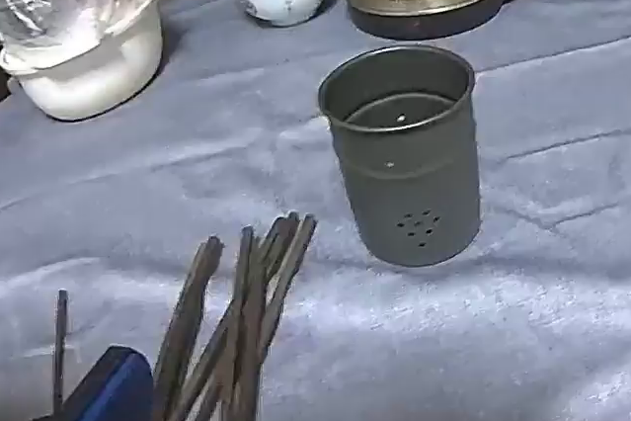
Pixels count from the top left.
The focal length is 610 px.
1. how wide is the cup at column 409, row 202, more than 30 millimeters?
A. No B. Yes
B.
2. Determine the length of the cup at column 409, row 202.
A. 65 millimeters B. 124 millimeters
B.
3. Find the distance between the plastic-covered white bowl at column 80, row 86 and the camera.
A. 253 millimeters B. 515 millimeters C. 61 millimeters D. 124 millimeters
B.
4. Which is the far one, the cup at column 409, row 202 or the plastic bag at column 57, row 1?
A. the cup B. the plastic bag
B.
